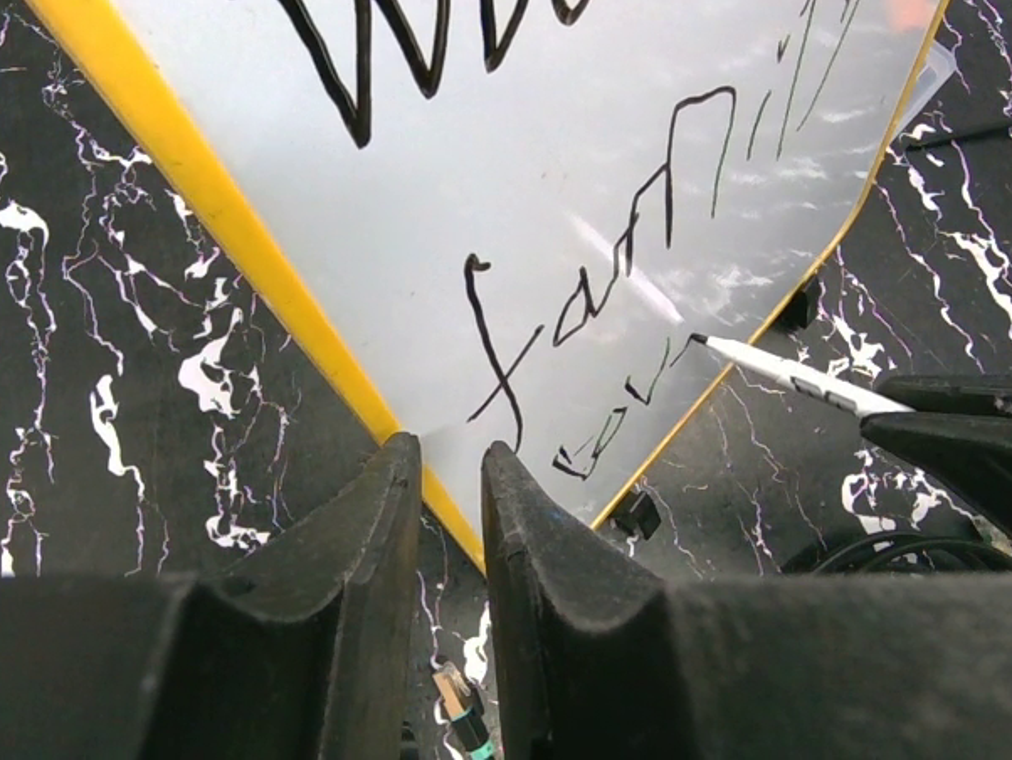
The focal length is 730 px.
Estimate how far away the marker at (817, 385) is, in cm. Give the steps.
Real size ≈ 6.9 cm
Edges: (704, 340), (887, 413)
Apparent size = sqrt((887 - 704)^2 + (413 - 340)^2) = 197 px
Depth = focal length * real size / apparent size = 730 * 6.9 / 197 = 25.6 cm
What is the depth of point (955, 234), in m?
0.423
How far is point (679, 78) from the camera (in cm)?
16.0
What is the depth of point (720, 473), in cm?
37.8
